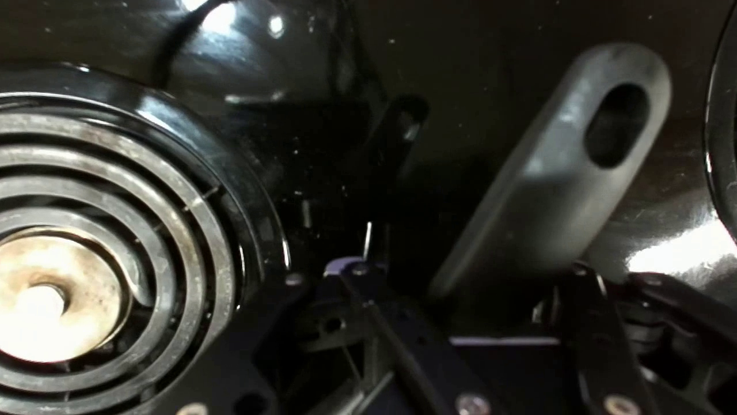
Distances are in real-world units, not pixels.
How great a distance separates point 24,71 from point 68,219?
58 millimetres

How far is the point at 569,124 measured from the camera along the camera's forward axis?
0.354 ft

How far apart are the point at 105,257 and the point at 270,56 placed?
0.351 ft

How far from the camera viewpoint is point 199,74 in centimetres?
17.4

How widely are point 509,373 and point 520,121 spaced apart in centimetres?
14.9

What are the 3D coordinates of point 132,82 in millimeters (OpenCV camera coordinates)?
(-95, -50, 168)

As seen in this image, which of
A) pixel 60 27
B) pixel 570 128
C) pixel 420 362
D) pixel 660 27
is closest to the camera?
pixel 420 362

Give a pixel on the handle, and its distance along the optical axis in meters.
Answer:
(553, 167), 0.111 meters

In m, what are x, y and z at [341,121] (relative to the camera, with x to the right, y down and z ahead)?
(-0.013, -0.039, 0.190)

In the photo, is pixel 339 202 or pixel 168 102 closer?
pixel 168 102

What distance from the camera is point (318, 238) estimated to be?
0.20 m

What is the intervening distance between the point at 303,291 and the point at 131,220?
0.10m

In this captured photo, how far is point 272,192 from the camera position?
0.19 metres

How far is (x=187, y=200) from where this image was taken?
0.17 metres

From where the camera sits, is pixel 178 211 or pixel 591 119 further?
pixel 178 211

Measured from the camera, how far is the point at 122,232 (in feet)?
0.56

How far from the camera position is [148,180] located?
17.0 centimetres

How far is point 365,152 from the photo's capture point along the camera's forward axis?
195 mm
